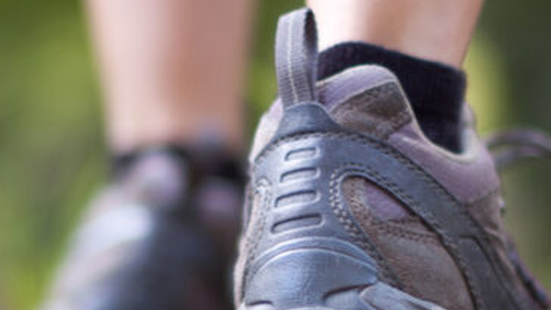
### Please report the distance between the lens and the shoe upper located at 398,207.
547 mm

